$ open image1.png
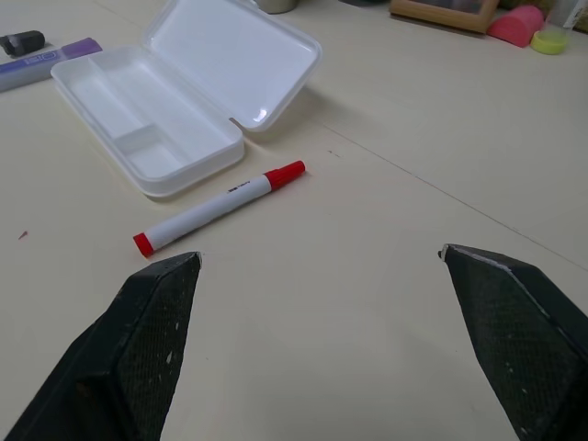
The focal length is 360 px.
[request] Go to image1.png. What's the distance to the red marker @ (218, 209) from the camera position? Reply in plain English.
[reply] 25.3 cm from the camera.
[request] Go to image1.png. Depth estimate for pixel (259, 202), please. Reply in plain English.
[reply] Roughly 26.6 cm.
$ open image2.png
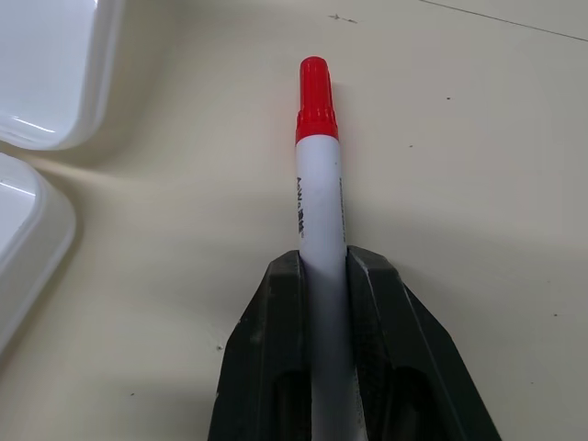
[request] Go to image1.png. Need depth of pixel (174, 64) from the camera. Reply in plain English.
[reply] The depth is 35.5 cm.
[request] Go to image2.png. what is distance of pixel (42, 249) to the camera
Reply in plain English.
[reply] About 10.5 cm from the camera.
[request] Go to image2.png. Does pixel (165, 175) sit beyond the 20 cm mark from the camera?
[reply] No.
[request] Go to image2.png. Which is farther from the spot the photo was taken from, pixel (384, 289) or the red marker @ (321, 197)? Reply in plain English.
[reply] The more distant is the red marker @ (321, 197).
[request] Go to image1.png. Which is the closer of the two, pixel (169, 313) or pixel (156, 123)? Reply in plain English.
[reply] Pixel (169, 313) is in front.
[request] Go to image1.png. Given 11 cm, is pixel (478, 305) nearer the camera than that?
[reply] Yes.
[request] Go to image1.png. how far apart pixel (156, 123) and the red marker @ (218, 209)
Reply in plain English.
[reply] Around 10.9 cm, point to point.
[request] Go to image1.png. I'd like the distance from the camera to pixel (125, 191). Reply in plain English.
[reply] Approximately 26.7 cm.
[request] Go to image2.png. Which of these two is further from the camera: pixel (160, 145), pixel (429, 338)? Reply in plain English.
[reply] The farther one is pixel (160, 145).
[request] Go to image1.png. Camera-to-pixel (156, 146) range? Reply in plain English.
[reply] It's about 28.8 cm away.
